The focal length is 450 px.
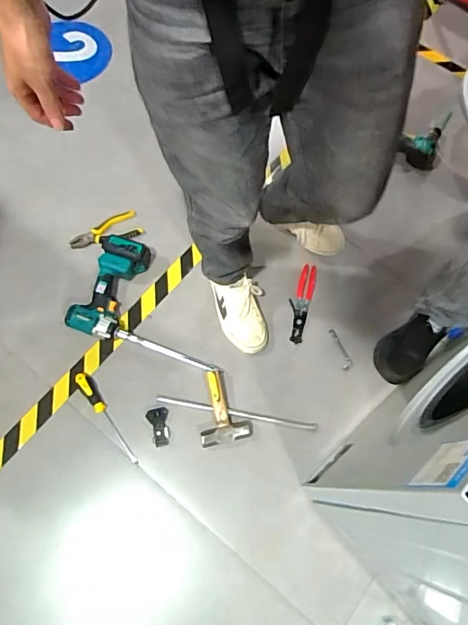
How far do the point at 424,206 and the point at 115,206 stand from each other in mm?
902

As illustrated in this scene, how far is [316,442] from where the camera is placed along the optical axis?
1.019 metres

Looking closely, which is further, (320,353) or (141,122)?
(141,122)

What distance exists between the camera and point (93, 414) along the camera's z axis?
3.423ft

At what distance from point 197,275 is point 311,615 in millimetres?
790

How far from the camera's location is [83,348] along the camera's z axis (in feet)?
3.542

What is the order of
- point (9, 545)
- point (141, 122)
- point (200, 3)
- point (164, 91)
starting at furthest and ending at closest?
point (141, 122)
point (9, 545)
point (164, 91)
point (200, 3)

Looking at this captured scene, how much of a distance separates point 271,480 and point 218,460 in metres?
0.124

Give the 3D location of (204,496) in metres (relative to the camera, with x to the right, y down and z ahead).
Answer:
(-0.063, 0.394, 0.957)

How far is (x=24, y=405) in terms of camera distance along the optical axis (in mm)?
1035

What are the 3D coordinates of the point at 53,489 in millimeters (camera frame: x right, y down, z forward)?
(-398, 390, 984)

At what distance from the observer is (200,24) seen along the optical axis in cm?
44.9

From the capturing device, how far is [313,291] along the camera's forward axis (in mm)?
1156

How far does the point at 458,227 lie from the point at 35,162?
125.7 cm

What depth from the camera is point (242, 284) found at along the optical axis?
3.508 feet

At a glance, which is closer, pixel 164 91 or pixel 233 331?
pixel 164 91

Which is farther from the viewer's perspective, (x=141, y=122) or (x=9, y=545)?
(x=141, y=122)

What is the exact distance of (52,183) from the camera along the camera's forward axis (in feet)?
4.328

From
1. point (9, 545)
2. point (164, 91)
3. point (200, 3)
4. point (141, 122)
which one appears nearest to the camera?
point (200, 3)

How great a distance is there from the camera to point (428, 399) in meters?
0.794

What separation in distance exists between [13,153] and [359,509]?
1.360 metres

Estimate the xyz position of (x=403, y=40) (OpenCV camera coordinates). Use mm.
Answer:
(192, -307, 505)

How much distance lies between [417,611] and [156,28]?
1089 mm
